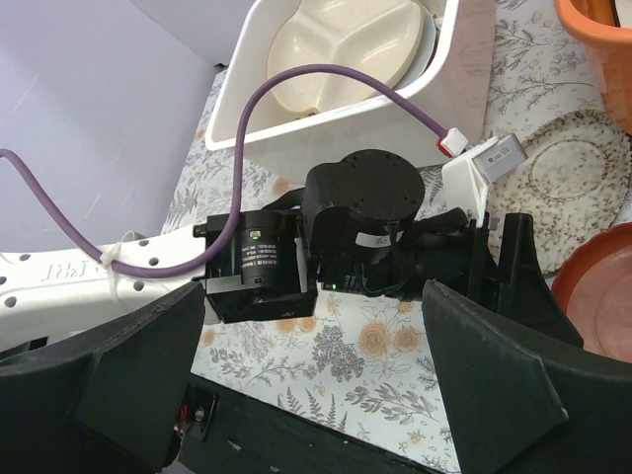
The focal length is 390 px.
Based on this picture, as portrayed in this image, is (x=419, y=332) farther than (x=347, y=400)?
No

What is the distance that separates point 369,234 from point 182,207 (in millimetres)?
724

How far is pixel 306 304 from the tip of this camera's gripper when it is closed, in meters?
0.128

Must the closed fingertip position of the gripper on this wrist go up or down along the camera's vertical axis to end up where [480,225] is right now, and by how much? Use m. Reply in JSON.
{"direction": "up", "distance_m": 0.030}

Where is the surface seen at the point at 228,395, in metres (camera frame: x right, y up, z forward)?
(-0.130, -0.228, 0.573)

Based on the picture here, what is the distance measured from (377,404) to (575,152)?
327mm

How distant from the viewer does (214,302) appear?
0.263 metres

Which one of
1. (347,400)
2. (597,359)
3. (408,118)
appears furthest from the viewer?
(347,400)

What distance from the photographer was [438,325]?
0.129 metres

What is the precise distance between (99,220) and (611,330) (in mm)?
887

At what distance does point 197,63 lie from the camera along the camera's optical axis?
1.008 metres

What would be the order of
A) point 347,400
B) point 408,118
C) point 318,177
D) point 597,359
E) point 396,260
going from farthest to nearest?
point 347,400 → point 408,118 → point 396,260 → point 318,177 → point 597,359

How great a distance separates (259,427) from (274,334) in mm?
123

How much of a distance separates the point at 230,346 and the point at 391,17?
0.504 m

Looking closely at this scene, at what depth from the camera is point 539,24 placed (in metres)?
0.456

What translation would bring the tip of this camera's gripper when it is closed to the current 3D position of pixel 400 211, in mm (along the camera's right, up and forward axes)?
(49, 36, 71)

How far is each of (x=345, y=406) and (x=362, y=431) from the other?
0.034m

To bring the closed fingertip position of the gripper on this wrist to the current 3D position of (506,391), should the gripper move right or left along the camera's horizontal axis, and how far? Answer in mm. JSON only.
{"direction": "right", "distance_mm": 42}

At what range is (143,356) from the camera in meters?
0.097

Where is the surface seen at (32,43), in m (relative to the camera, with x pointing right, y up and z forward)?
(-0.549, 0.381, 0.741)

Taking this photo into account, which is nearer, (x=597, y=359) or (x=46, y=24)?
(x=597, y=359)

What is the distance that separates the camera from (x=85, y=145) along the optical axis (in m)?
0.809

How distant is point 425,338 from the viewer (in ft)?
1.359

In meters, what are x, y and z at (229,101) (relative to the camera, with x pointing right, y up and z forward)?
(-0.124, 0.200, 0.551)

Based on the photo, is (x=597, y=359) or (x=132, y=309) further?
(x=132, y=309)

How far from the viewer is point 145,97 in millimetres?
905

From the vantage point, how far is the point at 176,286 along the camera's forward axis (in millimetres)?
263
